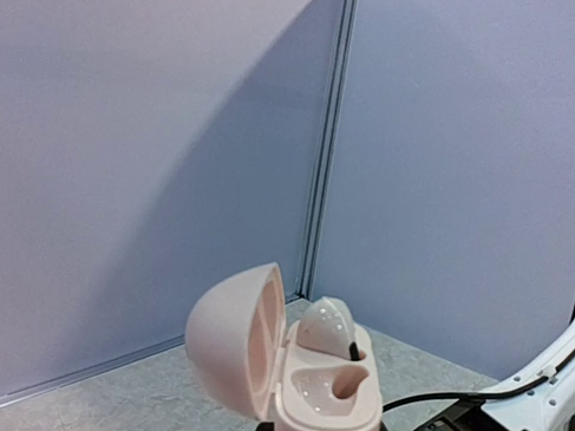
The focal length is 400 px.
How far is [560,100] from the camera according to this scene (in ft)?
2.144

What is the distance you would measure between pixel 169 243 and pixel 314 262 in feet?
1.559

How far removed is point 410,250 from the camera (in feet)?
2.978

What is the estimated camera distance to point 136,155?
2.060 ft

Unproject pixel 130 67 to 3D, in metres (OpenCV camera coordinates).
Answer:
(-0.250, -0.233, 0.576)

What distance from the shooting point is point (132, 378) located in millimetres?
614

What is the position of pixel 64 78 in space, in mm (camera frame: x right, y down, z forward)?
(-323, -198, 499)

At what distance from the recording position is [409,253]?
911 millimetres

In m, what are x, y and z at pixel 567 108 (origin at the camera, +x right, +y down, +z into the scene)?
(0.551, -0.222, 0.646)

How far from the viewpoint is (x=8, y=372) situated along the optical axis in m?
0.508

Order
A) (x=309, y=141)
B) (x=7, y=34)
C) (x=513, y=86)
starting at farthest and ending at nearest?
1. (x=309, y=141)
2. (x=513, y=86)
3. (x=7, y=34)

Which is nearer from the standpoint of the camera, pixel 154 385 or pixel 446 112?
pixel 154 385

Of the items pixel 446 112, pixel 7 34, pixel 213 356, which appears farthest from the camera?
pixel 446 112

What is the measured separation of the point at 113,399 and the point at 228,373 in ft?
1.999

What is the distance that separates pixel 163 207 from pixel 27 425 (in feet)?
1.420

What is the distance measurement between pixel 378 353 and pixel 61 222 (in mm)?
653

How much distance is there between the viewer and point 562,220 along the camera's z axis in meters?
0.675

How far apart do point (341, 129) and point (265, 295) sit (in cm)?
95.7

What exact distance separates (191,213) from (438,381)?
583 mm

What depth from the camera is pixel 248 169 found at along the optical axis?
84.5 cm

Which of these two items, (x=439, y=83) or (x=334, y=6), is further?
(x=334, y=6)

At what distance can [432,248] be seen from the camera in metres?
0.871

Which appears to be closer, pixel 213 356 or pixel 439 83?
pixel 213 356
